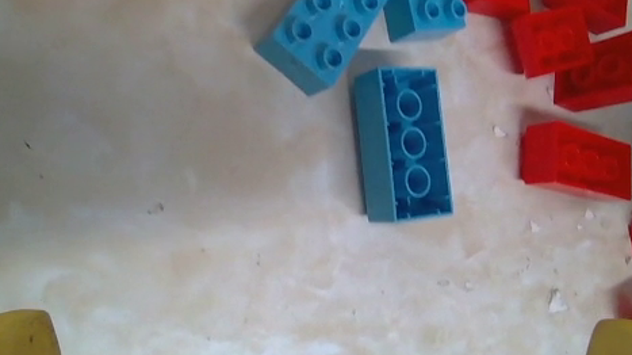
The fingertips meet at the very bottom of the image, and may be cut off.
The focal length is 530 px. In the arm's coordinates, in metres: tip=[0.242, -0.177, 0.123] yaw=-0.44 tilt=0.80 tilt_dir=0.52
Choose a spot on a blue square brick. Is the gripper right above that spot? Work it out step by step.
Blue square brick: at (317, 39)
Going straight down, the gripper lands at: (161, 290)
Gap right in the image ≈ 0.050 m
Gap up in the image ≈ 0.095 m
Image right, in the arm's axes = (cos(yaw), sin(yaw)) = (cos(-0.44), sin(-0.44)) = (0.905, -0.426)
Image up, in the arm's axes = (-sin(yaw), cos(yaw)) = (0.426, 0.905)
Move = gap right · image right + gap up · image up = 0.050 · (0.905, -0.426) + 0.095 · (0.426, 0.905) = (0.086, 0.065) m
Goal = tip + move = (0.242, -0.177) + (0.086, 0.065) = (0.328, -0.112) m
Length of the move = √(0.086² + 0.065²) = 0.108 m
Lined up (within 0.02 m)? 0.108 ≥ 0.02, so no
